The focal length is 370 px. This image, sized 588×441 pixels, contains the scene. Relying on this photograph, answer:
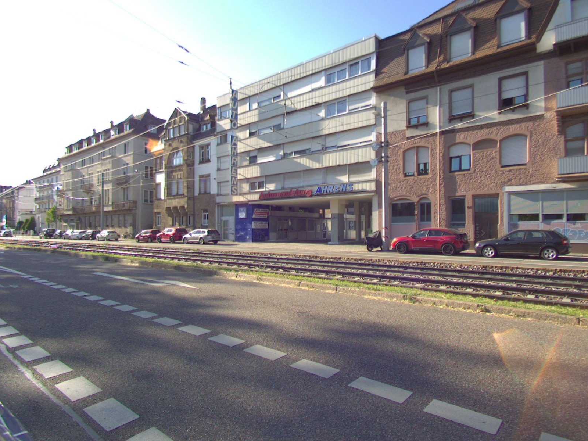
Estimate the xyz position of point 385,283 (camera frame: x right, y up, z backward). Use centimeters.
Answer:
(231, -155, -938)

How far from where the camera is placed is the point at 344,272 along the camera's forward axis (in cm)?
1196

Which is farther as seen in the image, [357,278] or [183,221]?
[183,221]

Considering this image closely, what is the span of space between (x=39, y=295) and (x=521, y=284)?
11.9 m

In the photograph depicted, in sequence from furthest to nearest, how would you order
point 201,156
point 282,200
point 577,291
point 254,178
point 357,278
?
point 201,156
point 254,178
point 282,200
point 357,278
point 577,291

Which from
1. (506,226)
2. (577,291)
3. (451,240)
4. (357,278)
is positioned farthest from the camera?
(506,226)

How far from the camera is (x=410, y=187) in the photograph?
26.7m

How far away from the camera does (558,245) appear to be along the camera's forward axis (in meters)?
17.3

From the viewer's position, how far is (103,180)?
191 feet

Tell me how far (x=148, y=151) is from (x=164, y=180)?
42.3 ft

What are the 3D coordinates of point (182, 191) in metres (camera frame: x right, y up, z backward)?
(-13.40, 3.42, -43.64)

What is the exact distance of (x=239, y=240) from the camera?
38.6 metres

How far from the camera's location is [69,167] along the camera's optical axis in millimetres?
71234

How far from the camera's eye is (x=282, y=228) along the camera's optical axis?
40.9 m

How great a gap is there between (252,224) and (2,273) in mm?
26667

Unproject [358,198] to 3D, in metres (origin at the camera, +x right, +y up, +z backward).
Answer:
(5.27, 1.78, -30.25)

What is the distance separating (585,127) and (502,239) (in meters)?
8.19

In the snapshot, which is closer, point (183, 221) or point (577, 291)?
point (577, 291)

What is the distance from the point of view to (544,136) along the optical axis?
2168 cm

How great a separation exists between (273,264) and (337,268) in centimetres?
326

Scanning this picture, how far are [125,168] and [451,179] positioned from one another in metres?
48.1

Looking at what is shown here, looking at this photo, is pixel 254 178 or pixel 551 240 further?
pixel 254 178

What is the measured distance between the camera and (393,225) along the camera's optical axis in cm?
2770
